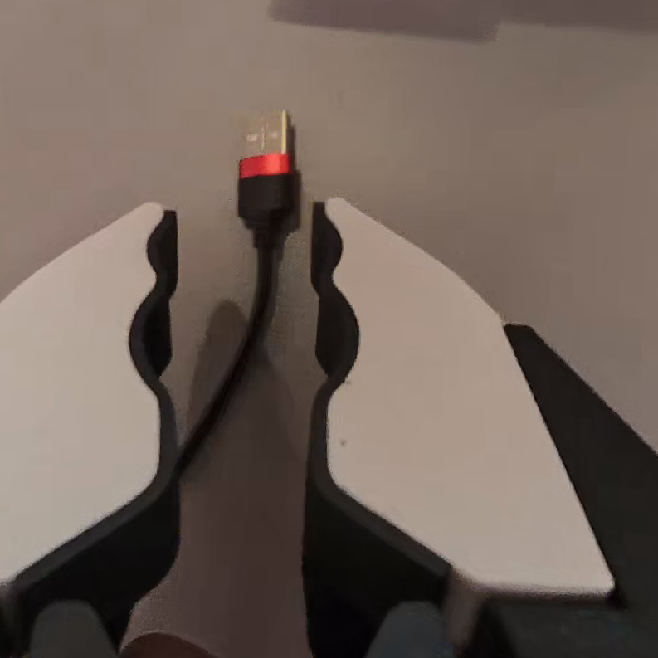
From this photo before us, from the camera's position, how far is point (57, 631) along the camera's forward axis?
0.191 feet

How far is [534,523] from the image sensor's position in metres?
0.073

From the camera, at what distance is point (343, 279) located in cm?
10.3

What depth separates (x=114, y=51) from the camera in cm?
18.2

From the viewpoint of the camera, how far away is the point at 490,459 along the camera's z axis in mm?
79
